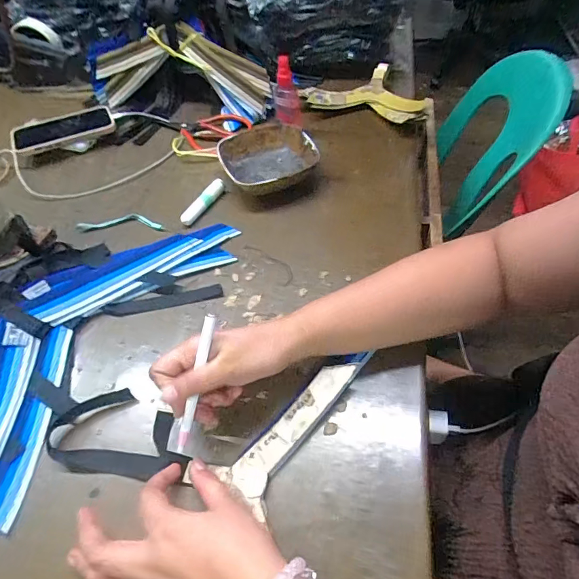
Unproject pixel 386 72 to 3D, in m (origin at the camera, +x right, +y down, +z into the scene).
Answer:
(0.171, -0.380, 0.694)

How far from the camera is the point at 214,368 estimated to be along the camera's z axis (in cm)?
31.8

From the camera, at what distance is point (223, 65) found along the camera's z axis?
0.667m

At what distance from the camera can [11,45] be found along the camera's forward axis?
79.0cm

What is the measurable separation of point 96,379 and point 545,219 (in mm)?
439

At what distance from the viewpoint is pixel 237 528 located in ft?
0.929

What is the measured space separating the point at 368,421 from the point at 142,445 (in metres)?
0.200

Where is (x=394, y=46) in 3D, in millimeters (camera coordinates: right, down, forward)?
(206, -476, 771)

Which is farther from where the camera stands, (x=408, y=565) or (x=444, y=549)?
(x=444, y=549)

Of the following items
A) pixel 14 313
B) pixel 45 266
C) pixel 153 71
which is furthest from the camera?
pixel 153 71

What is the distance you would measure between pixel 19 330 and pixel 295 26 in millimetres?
648

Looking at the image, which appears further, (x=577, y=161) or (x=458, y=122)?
(x=577, y=161)

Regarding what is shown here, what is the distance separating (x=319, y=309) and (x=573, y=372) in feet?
0.615

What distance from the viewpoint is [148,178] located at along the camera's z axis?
2.055 ft

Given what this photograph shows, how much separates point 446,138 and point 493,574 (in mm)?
750

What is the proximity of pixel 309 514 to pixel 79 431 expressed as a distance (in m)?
0.221

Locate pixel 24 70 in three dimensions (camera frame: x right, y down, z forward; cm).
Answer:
(-52.4, -43.4, 82.7)

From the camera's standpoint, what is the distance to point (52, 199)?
610 mm

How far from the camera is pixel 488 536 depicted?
1.073 feet

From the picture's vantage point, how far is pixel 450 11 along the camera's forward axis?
2213 mm

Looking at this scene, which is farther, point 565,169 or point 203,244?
point 565,169

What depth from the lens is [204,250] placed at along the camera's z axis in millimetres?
501

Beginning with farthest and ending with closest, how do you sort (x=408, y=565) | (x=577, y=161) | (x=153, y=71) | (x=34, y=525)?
(x=577, y=161), (x=153, y=71), (x=34, y=525), (x=408, y=565)
